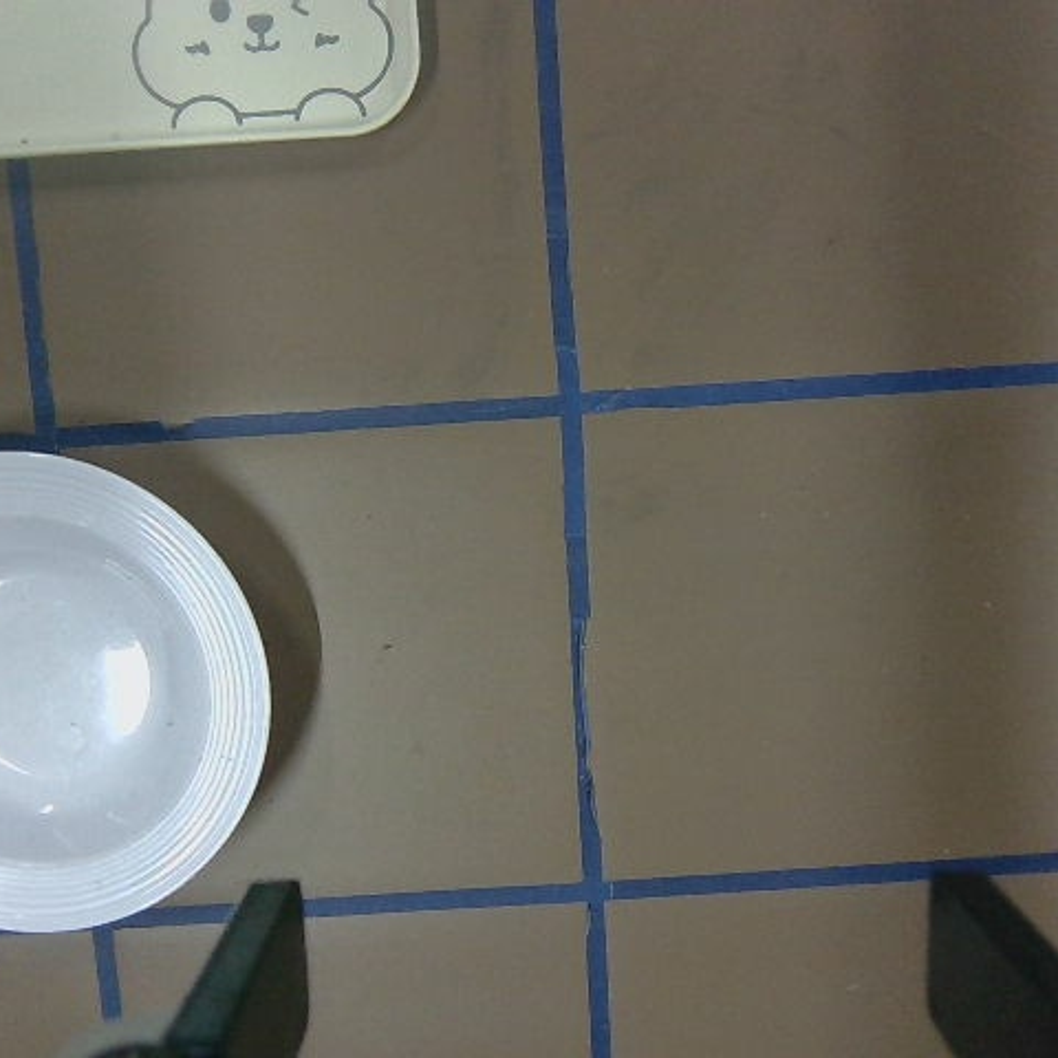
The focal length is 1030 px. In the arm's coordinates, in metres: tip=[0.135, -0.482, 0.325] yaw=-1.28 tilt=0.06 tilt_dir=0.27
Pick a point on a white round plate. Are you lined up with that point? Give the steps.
White round plate: at (47, 677)
Going straight down, the gripper lands at: (560, 612)
Error right in the image ≈ -0.248 m
Error up in the image ≈ -0.026 m
Image right, in the arm's axes = (cos(yaw), sin(yaw)) = (cos(-1.28), sin(-1.28)) = (0.287, -0.958)
Image up, in the arm's axes = (-sin(yaw), cos(yaw)) = (0.958, 0.287)
Move = error right × image right + error up × image up = -0.248 × (0.287, -0.958) + (-0.026) × (0.958, 0.287) = (-0.096, 0.230) m
New position = tip + move = (0.135, -0.482) + (-0.096, 0.230) = (0.039, -0.252) m
Length of the move = √((-0.096)² + 0.230²) = 0.249 m
Lined up (within 0.02 m)? 0.249 ≥ 0.02, so no
